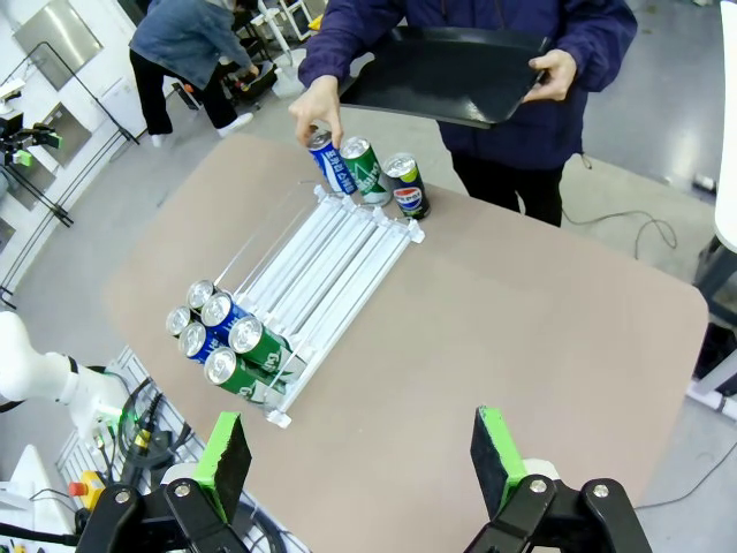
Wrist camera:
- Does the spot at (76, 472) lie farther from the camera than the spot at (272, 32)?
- no
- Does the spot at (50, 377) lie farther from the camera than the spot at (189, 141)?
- no
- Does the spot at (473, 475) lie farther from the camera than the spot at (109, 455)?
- no
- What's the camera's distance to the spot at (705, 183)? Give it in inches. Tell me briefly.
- Maybe 56.5 in.
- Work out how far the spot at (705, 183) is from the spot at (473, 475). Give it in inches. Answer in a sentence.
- My estimate is 73.0 in.
